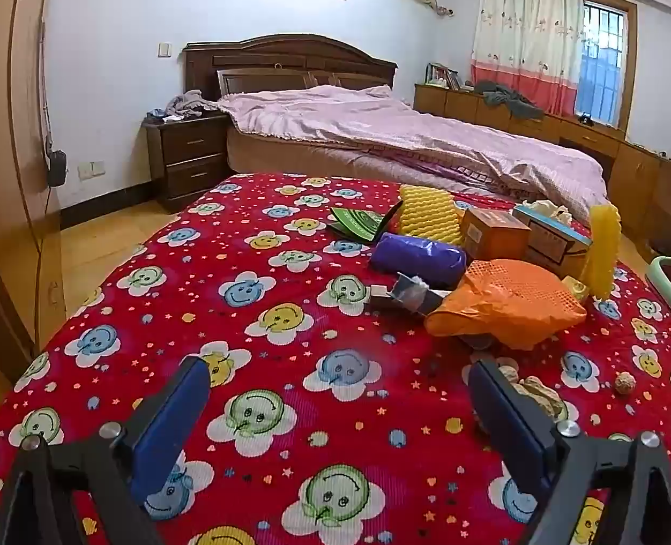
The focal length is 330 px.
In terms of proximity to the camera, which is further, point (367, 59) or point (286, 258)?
point (367, 59)

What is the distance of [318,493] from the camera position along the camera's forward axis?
0.374 feet

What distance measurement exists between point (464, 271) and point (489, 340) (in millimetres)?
64

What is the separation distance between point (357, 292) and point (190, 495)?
17.2cm

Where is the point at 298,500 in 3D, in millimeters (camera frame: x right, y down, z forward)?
(-15, 93, 111)

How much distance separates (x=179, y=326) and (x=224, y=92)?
2.04m

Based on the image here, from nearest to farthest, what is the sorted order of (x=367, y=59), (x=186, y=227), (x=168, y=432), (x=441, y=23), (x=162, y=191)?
(x=168, y=432), (x=186, y=227), (x=162, y=191), (x=367, y=59), (x=441, y=23)

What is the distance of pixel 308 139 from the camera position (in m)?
1.31

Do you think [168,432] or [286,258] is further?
[286,258]

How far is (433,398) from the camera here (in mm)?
158

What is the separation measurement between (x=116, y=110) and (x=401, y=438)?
2086 mm

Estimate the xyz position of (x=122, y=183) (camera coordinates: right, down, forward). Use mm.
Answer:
(-1303, -541, 1662)

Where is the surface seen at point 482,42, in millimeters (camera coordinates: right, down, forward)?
(1611, -2539, 2724)

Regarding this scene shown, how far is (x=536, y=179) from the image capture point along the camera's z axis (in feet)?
2.53

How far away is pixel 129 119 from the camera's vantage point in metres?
1.51

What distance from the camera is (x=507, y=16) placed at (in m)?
2.36

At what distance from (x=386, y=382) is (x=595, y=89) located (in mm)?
3869

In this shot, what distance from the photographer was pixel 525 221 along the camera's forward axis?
0.919ft

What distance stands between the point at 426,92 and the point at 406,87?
258 millimetres

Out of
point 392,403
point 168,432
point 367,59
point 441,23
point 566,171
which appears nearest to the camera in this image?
point 168,432

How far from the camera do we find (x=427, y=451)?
13.1 centimetres

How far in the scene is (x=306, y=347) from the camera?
0.618 feet

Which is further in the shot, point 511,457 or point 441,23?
point 441,23
